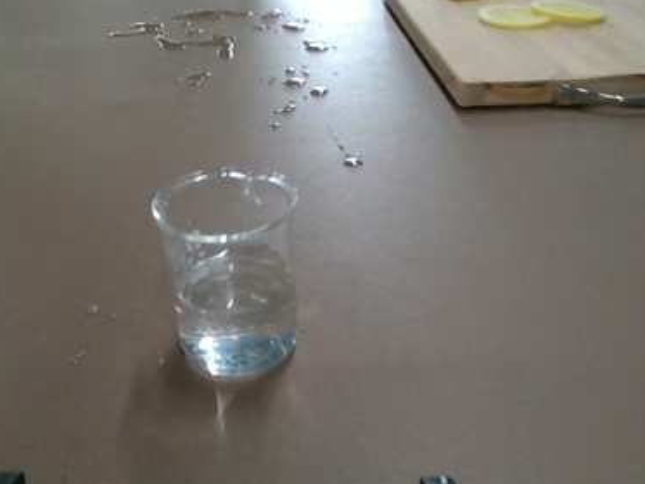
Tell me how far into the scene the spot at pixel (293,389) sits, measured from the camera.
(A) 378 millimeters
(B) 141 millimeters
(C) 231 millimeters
C
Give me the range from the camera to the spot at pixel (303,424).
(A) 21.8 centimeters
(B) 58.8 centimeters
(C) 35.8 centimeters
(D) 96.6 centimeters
A
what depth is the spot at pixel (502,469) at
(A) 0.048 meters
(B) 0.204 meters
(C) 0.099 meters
B
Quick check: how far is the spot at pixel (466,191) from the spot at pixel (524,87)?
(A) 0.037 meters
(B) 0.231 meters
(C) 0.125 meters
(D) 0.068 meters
C
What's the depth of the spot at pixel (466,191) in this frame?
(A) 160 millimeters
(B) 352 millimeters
B
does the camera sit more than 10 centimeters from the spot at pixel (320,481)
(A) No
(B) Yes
B
